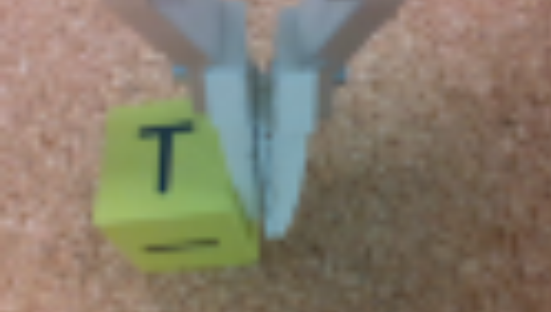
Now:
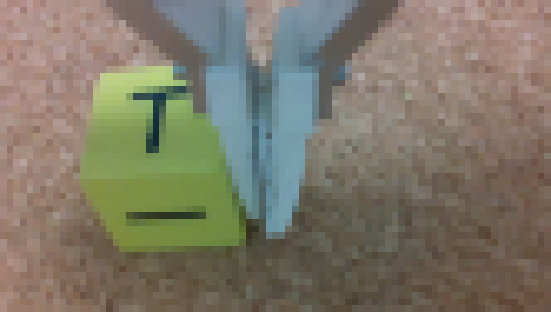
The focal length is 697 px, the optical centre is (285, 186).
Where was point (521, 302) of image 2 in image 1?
out of view
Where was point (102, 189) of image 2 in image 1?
moved
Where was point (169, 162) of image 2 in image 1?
moved
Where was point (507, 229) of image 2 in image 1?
[337, 244]
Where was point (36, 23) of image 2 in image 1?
out of view
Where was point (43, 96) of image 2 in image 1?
out of view
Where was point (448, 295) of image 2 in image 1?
out of view
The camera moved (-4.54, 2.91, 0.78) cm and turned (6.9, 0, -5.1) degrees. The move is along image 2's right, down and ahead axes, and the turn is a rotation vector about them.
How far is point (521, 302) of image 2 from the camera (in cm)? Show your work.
In image 1: out of view, so can't triangulate
Estimated depth ≈ 16.9 cm
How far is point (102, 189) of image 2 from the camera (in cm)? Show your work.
In image 1: it moved, so can't triangulate
Estimated depth ≈ 16.0 cm
